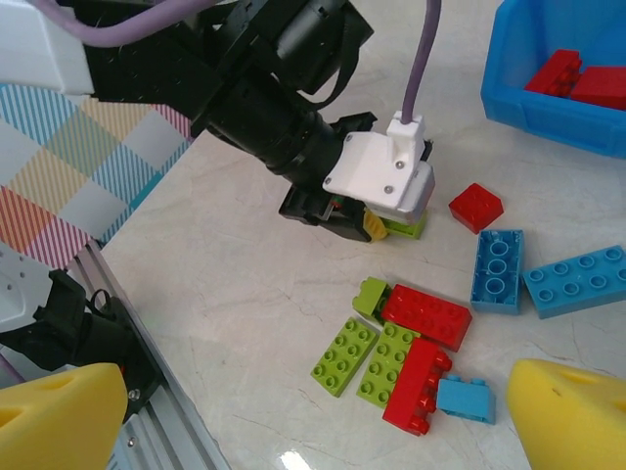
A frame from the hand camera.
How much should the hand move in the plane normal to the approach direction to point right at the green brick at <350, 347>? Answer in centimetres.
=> Shift 3.4 centimetres right and 15.9 centimetres down.
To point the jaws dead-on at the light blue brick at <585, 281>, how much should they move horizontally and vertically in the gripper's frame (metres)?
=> Move 0.187 metres right and 0.070 metres down.
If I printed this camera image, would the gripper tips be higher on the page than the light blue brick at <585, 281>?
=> No.
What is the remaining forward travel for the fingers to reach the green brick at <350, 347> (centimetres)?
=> That'd be 18.7 centimetres.
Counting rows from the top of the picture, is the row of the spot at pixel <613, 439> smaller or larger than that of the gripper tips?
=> The row number is larger for the spot at pixel <613, 439>.
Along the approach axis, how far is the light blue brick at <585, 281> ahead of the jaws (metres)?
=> 0.153 metres along the approach axis.
